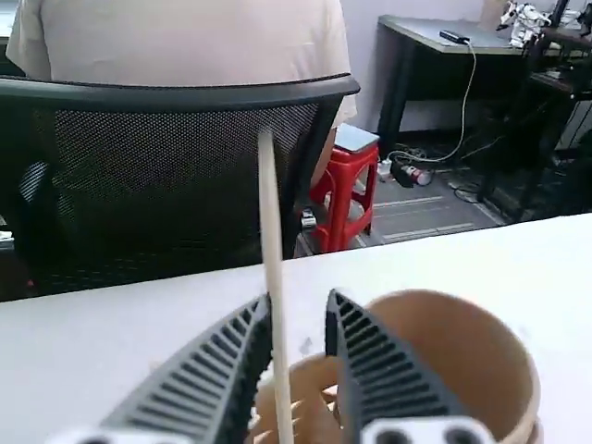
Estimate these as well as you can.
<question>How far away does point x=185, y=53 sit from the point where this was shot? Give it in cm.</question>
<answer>53.3 centimetres</answer>
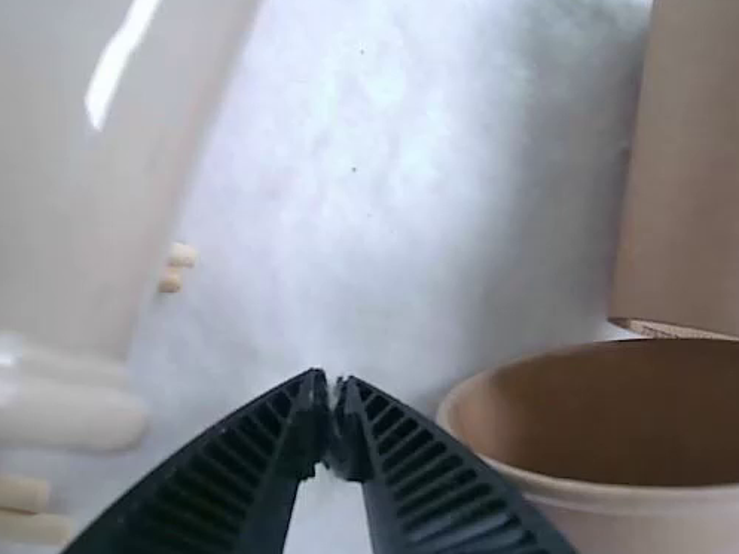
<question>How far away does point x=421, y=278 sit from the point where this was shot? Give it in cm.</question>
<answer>16.1 centimetres</answer>
